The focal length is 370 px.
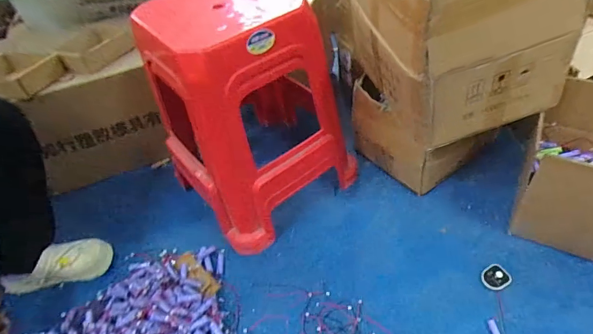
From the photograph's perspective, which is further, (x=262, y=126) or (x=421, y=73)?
(x=262, y=126)

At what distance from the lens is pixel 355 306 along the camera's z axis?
786 mm

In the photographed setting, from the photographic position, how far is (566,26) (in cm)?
62.6

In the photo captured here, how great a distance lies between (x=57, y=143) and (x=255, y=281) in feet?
2.11

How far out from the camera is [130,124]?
112.4cm

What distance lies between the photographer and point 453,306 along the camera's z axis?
753mm

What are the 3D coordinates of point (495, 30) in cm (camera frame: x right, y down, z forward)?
(41.0, -28.1, 71.6)

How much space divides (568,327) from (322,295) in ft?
1.62

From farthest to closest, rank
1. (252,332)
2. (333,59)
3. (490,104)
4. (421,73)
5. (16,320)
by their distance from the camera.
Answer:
(333,59) > (16,320) > (252,332) > (490,104) > (421,73)

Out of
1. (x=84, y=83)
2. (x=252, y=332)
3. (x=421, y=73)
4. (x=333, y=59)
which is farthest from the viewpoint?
(x=333, y=59)

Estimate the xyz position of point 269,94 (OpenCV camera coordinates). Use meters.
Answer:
(-0.080, -0.231, 1.181)

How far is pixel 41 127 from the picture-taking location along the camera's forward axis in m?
0.98

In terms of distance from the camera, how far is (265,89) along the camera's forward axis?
3.845ft

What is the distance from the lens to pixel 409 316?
74.7 cm

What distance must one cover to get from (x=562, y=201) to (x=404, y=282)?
37.0 centimetres

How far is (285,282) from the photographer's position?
2.851ft

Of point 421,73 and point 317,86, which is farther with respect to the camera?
point 317,86

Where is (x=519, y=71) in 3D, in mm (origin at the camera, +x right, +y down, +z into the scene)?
(415, -178, 645)

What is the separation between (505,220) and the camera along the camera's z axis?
86.2cm

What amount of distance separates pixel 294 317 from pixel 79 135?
30.28 inches

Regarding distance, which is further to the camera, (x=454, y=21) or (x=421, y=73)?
(x=454, y=21)

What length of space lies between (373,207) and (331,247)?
15.4 cm

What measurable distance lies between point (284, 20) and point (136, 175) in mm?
677
